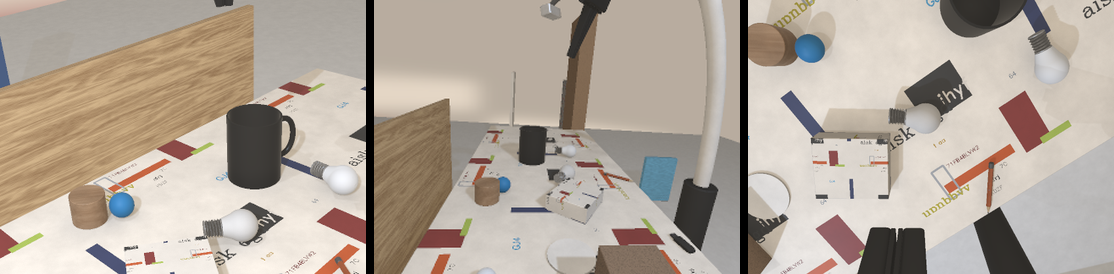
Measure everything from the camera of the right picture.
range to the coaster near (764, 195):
46.6 centimeters
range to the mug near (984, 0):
39.7 centimeters
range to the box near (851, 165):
42.2 centimeters
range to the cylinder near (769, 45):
36.3 centimeters
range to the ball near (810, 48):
37.4 centimeters
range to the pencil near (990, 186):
47.2 centimeters
